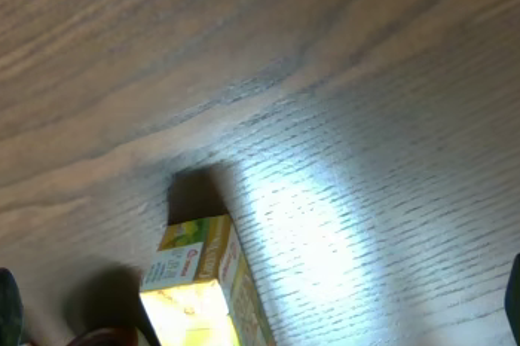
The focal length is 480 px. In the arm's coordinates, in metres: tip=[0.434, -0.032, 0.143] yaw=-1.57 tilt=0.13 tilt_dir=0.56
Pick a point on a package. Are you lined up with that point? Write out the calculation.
Package: at (199, 291)
Where the gripper would land: (275, 101)
Offset right in the picture ≈ -0.031 m
Offset up in the picture ≈ -0.075 m
Picture right, in the arm's axes = (cos(yaw), sin(yaw)) = (cos(-1.57), sin(-1.57)) = (0.001, -1.000)
Picture up, in the arm's axes = (-sin(yaw), cos(yaw)) = (1.000, 0.001)
Move = offset right × picture right + offset up × picture up = -0.031 × (0.001, -1.000) + (-0.075) × (1.000, 0.001) = (-0.075, 0.031) m
Target = tip + move = (0.434, -0.032) + (-0.075, 0.031) = (0.359, -0.001) m
Length of the move = √((-0.075)² + 0.031²) = 0.081 m
Lined up (within 0.02 m)? 0.081 ≥ 0.02, so no
